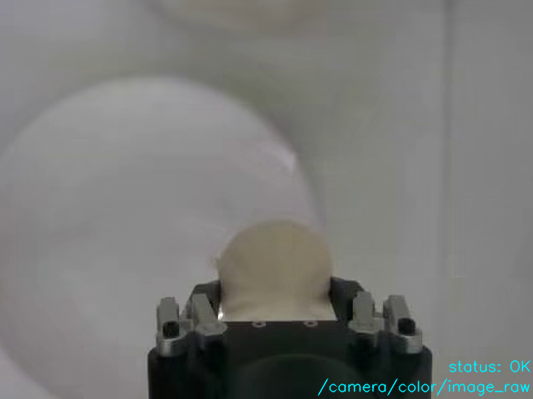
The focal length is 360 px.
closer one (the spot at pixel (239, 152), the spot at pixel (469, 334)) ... the spot at pixel (239, 152)
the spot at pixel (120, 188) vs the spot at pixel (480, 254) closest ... the spot at pixel (120, 188)
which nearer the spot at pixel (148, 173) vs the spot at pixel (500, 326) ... the spot at pixel (148, 173)
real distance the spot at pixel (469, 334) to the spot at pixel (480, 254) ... 10.5 cm
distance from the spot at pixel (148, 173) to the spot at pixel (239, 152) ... 9.1 cm
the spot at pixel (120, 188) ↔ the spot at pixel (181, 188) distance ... 5.7 cm
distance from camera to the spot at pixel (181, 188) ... 35.3 cm
